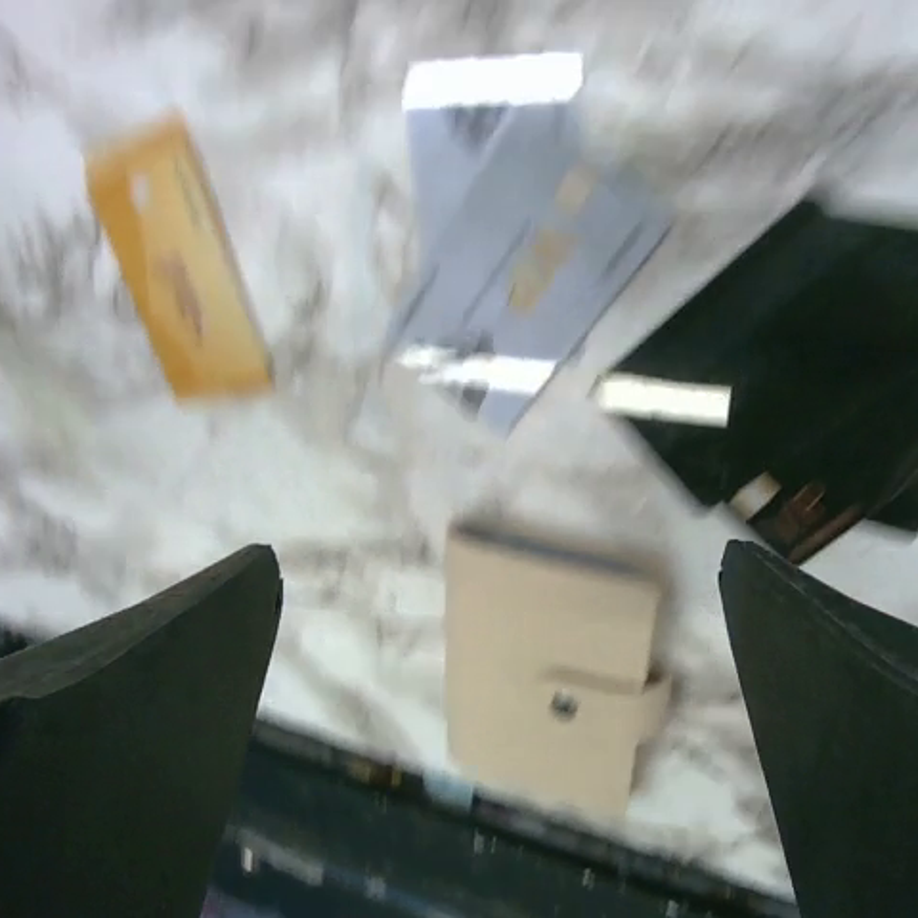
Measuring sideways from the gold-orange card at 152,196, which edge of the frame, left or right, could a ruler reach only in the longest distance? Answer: Right
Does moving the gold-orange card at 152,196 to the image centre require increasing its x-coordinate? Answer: Yes
